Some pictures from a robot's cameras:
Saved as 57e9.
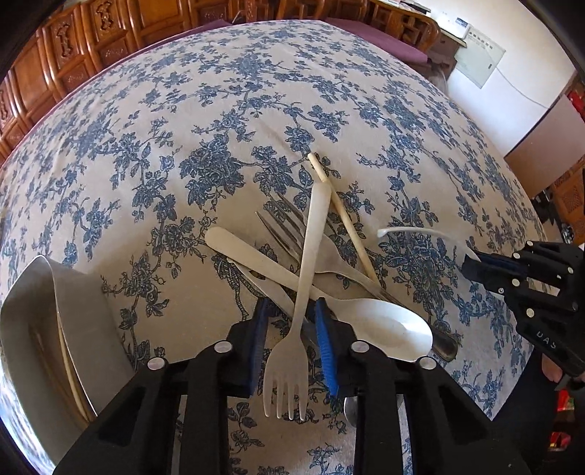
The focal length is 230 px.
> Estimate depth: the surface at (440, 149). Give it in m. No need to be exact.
0.20 metres
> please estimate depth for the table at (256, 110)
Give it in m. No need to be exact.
0.19 metres
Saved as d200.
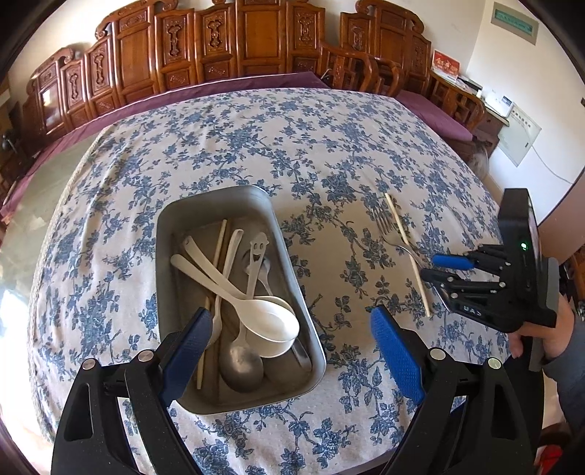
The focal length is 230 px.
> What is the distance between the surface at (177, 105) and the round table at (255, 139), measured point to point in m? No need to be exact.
0.34 metres
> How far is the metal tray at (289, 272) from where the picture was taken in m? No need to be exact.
0.20 metres
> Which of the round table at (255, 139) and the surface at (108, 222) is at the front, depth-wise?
The surface at (108, 222)
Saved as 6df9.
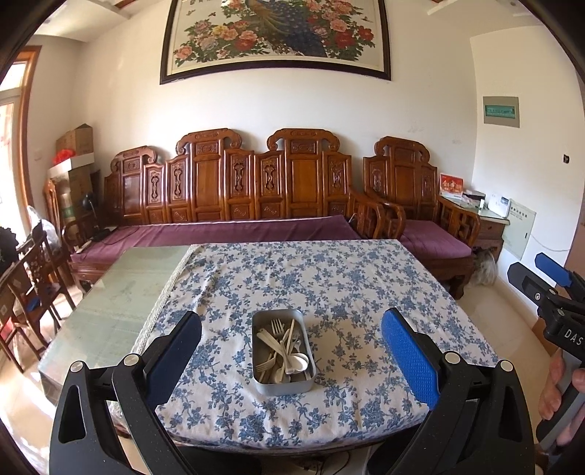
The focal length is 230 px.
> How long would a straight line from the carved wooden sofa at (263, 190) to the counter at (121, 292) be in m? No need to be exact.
1.18 metres
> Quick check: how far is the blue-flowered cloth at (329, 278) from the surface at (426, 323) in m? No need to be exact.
0.36 metres
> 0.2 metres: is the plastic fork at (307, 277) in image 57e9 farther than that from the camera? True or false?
False
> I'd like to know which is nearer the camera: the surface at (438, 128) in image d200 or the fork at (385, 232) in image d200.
The fork at (385, 232) in image d200
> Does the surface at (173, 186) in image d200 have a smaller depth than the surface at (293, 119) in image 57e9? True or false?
False
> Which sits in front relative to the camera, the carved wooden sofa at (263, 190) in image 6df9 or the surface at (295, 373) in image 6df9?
The surface at (295, 373) in image 6df9
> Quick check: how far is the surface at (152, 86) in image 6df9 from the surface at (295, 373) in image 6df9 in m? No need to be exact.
2.11 metres
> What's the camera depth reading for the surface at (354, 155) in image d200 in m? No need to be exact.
0.37 metres
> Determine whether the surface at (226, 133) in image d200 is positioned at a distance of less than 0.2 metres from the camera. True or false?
False
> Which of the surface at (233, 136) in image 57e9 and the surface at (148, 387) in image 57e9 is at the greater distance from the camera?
The surface at (233, 136) in image 57e9
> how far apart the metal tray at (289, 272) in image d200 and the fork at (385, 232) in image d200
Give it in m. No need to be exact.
0.16 metres
